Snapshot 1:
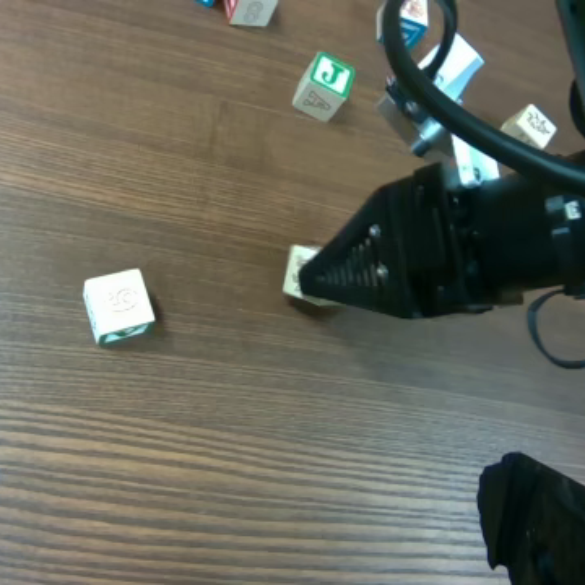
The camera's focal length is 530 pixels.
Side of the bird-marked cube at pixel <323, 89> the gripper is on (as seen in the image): left
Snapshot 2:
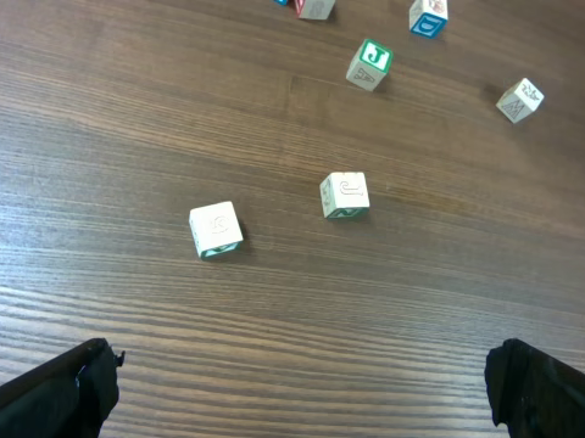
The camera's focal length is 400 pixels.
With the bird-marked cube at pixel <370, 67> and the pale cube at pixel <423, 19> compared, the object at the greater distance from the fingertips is the pale cube.
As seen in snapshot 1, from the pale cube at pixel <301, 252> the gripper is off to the left.
